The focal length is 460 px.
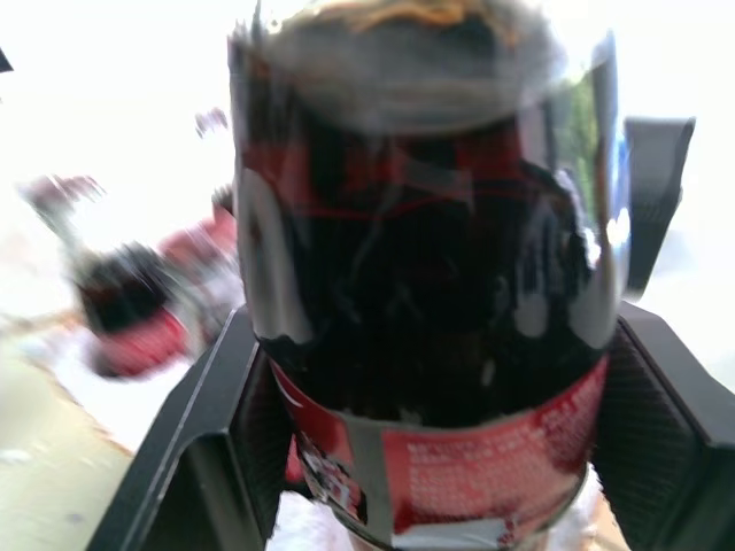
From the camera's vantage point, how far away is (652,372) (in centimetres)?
6.3

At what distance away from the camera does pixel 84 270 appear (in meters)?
0.204

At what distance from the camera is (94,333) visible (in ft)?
0.718

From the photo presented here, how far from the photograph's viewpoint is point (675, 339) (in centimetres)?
6.7

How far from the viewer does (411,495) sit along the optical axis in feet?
0.192

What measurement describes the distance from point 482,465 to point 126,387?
211 millimetres

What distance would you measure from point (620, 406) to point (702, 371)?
12 mm

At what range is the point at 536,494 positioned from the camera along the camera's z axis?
0.062 metres

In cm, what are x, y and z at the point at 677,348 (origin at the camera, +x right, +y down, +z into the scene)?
(4.6, 1.1, 6.5)

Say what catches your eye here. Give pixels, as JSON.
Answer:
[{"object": "cola bottle", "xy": [425, 287]}]

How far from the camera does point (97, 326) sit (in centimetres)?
21.7

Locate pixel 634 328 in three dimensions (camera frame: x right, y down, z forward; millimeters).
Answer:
(41, 8, 68)

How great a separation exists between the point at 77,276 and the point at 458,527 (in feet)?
0.676

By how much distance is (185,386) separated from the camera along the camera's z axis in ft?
0.204
